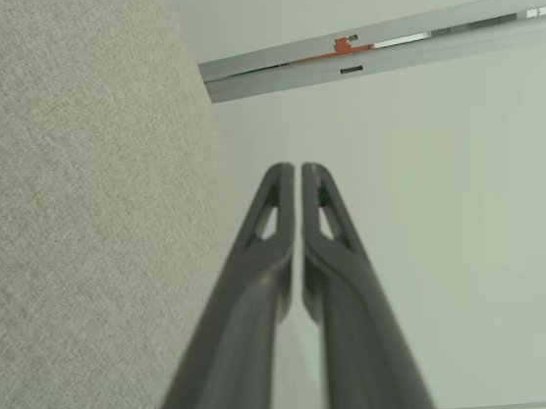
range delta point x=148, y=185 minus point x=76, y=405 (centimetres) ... 7.4
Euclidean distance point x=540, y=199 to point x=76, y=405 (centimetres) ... 81.6
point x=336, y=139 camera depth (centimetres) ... 79.8
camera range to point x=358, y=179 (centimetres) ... 84.0
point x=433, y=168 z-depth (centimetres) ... 80.7
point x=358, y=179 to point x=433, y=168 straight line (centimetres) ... 12.8
